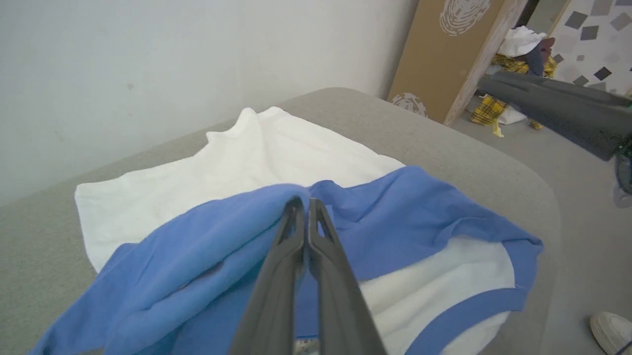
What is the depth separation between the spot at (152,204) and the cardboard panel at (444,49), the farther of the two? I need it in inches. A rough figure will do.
24 inches
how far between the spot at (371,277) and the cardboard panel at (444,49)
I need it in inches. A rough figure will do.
37 inches
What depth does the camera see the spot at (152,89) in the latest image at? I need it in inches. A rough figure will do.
17 inches
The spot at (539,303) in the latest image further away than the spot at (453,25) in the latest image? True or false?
false
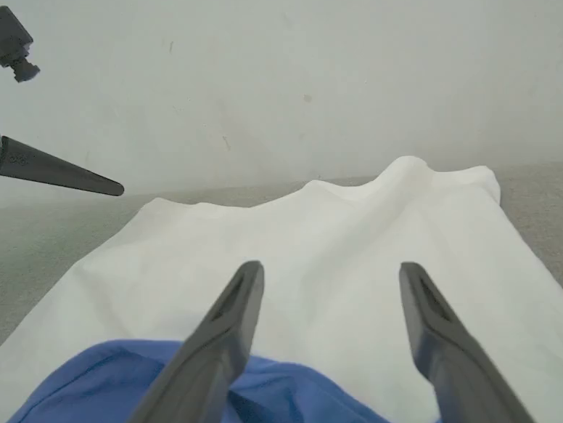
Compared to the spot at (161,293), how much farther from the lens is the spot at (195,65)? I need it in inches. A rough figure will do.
9 inches
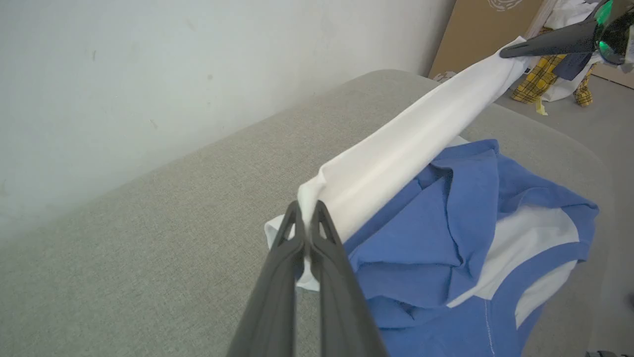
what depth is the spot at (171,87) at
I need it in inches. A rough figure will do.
16 inches
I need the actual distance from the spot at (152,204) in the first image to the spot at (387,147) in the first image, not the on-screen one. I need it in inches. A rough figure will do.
12 inches
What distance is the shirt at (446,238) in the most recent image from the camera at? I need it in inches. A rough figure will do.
9 inches
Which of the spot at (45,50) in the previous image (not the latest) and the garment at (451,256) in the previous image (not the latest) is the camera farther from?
the spot at (45,50) in the previous image (not the latest)
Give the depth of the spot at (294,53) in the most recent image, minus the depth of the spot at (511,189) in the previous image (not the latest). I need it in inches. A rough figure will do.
11 inches
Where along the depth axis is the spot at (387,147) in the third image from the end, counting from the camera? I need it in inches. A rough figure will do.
15 inches
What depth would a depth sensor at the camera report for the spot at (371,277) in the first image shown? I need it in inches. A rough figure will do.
8 inches
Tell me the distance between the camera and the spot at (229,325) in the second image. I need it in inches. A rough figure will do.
3 inches
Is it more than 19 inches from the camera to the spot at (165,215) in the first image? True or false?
false
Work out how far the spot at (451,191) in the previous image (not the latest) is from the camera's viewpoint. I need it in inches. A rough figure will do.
11 inches
